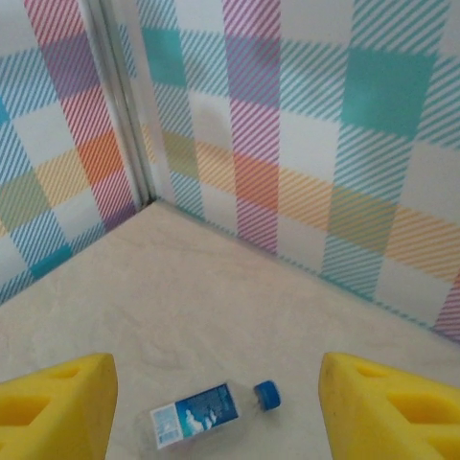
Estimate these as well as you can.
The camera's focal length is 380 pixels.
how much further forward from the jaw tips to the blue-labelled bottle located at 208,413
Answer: 0.206 meters.
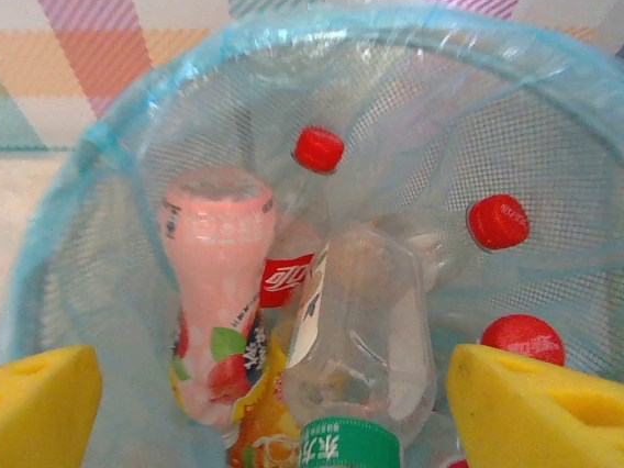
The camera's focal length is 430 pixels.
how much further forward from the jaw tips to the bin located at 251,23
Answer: 0.165 meters.
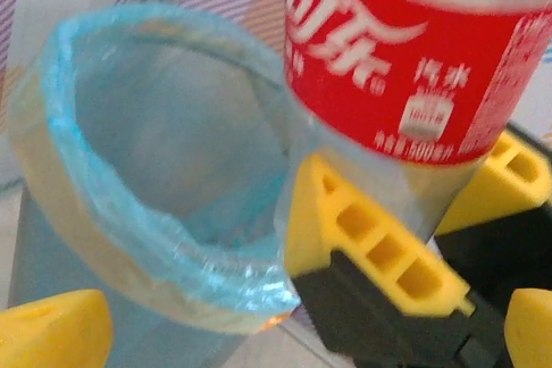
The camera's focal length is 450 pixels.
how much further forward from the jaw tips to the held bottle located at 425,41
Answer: 0.020 meters.
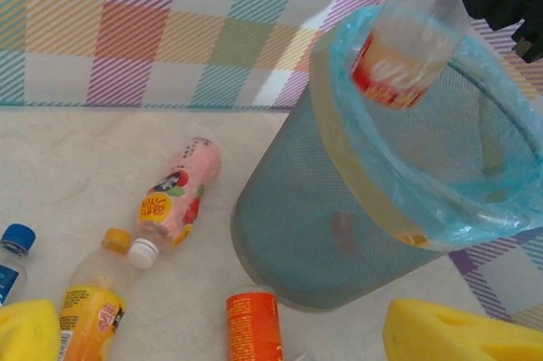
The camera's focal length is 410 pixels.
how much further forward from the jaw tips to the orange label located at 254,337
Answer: 0.238 meters.
